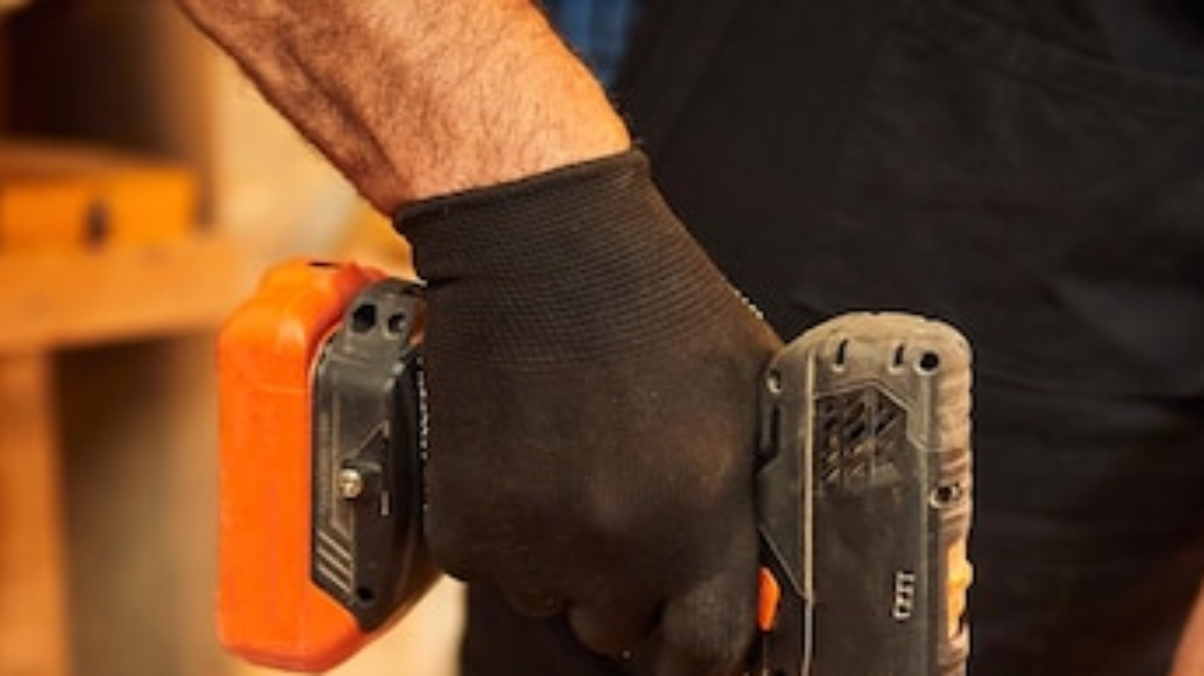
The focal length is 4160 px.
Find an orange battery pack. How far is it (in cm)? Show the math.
Pixel: (278, 471)
Opposite edges: (274, 667), (288, 260)
Apparent size = √((288 - 274)² + (667 - 260)²) = 407 px
True size ≈ 11.0 cm
Depth = focal length × true size / apparent size = 4160 × 11.0 / 407 = 112.4 cm
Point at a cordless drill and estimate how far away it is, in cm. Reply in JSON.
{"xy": [810, 513], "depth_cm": 109.3}
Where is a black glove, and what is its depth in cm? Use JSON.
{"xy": [593, 411], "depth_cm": 107.7}
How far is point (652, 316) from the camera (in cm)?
107.9
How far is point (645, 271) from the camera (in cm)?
108.0
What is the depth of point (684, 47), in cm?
133.7
